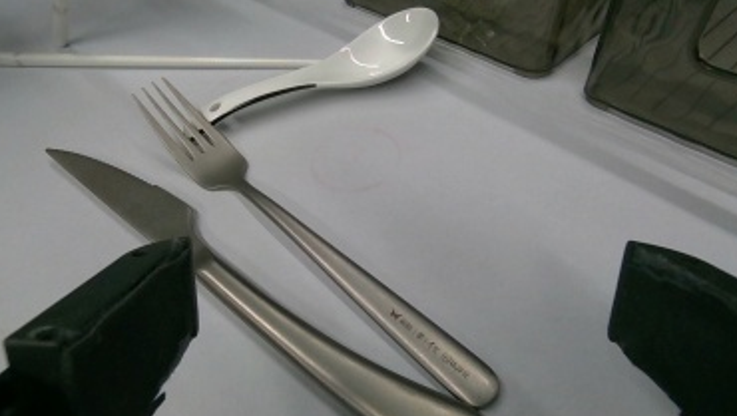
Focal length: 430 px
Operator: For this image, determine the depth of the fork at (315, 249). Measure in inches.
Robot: 6.2 inches
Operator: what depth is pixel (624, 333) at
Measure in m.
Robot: 0.080 meters
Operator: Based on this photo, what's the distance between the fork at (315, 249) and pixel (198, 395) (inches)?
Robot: 2.4 inches
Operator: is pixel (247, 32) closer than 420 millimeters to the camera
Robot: Yes
